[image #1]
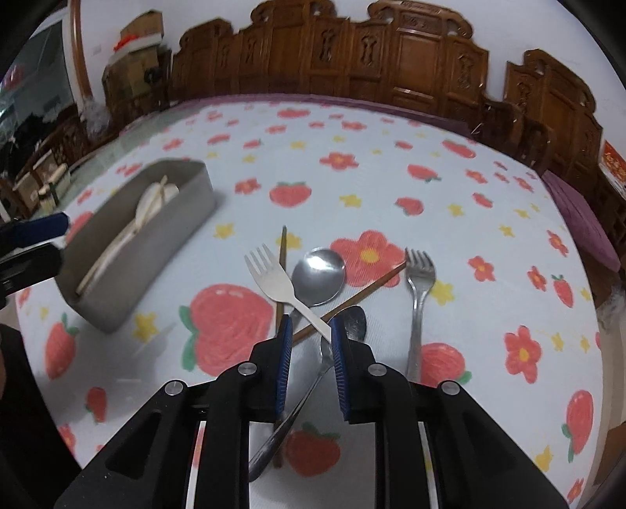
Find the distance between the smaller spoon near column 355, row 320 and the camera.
The z-distance from the camera to the smaller spoon near column 355, row 320 is 16.5 centimetres.

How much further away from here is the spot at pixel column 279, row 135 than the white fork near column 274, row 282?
Taking the white fork near column 274, row 282 as the reference, the spot at pixel column 279, row 135 is farther away by 20.7 centimetres.

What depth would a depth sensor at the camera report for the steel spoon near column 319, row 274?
In camera coordinates, the steel spoon near column 319, row 274 has a depth of 19.4 centimetres.

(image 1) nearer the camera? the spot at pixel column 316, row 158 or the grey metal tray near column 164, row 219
Between the spot at pixel column 316, row 158 and the grey metal tray near column 164, row 219, the one that comes first in depth is the grey metal tray near column 164, row 219.

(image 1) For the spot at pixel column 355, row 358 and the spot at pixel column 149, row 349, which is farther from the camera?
Comparing the spot at pixel column 355, row 358 with the spot at pixel column 149, row 349, the object at greater depth is the spot at pixel column 149, row 349.

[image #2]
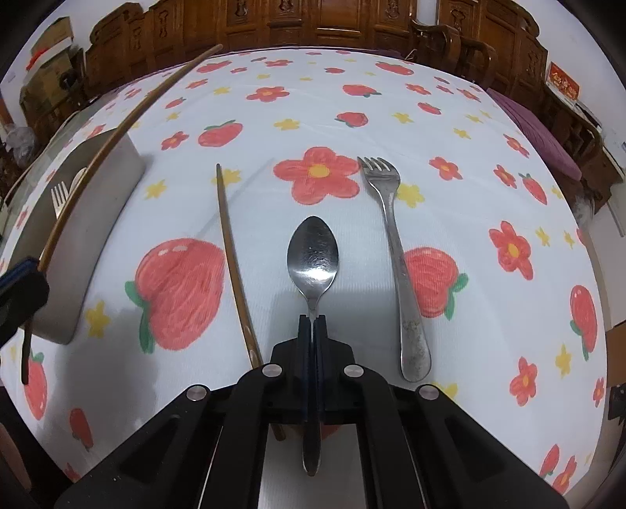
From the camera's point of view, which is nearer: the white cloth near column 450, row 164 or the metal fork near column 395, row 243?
Between the white cloth near column 450, row 164 and the metal fork near column 395, row 243, the one more in the foreground is the metal fork.

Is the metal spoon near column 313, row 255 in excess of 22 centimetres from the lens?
No.

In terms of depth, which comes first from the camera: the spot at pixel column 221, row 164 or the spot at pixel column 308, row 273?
Between the spot at pixel column 308, row 273 and the spot at pixel column 221, row 164, the nearer to the camera turns out to be the spot at pixel column 308, row 273.

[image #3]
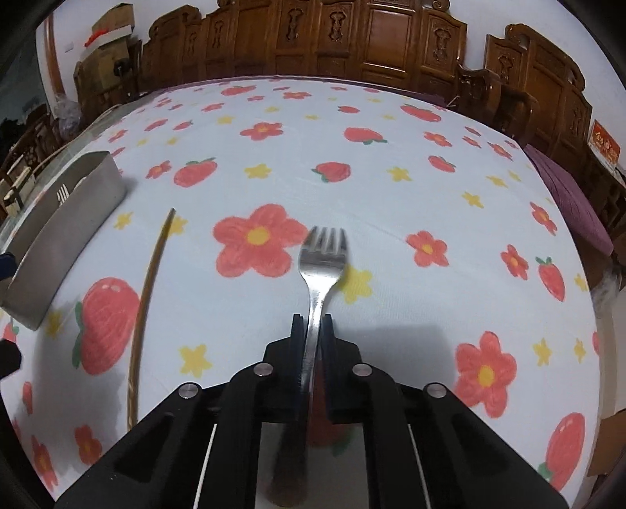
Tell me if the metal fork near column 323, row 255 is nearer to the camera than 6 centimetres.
No.

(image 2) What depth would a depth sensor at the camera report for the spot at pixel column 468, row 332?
The depth of the spot at pixel column 468, row 332 is 12.6 centimetres.

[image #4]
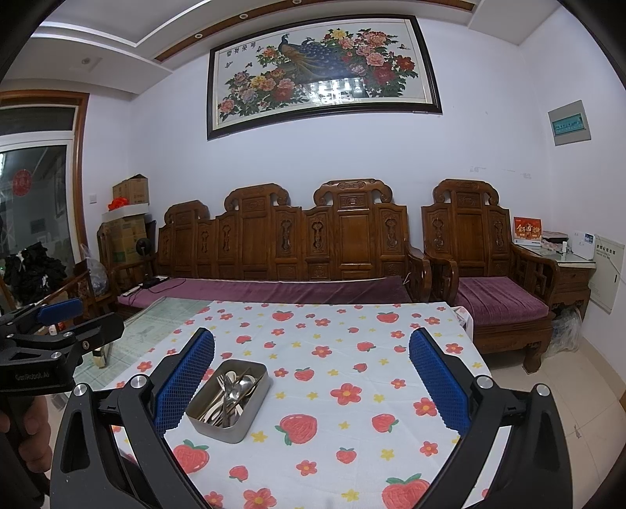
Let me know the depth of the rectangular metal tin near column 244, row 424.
In this image, the depth of the rectangular metal tin near column 244, row 424 is roughly 37.7 centimetres.

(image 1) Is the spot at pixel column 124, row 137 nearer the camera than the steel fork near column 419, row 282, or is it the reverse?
When the spot at pixel column 124, row 137 and the steel fork near column 419, row 282 are compared by distance to the camera, the closer is the steel fork near column 419, row 282.

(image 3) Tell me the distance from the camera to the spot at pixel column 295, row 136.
From the lens, the spot at pixel column 295, row 136 is about 25.7 centimetres away.

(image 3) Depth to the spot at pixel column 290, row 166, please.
The z-distance from the camera to the spot at pixel column 290, row 166 is 21.8 centimetres.

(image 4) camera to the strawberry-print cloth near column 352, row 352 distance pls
Measured from the camera, the strawberry-print cloth near column 352, row 352 is 63.7 centimetres away.

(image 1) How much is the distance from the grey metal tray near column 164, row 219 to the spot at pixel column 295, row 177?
Measured in 3D, the distance from the grey metal tray near column 164, row 219 to the spot at pixel column 295, row 177 is 17.5 centimetres.

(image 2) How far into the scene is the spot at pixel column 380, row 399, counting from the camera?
The distance between the lens and the spot at pixel column 380, row 399 is 6.4 centimetres.

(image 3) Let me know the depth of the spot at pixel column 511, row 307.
The camera is separated from the spot at pixel column 511, row 307 by 13.4 centimetres.

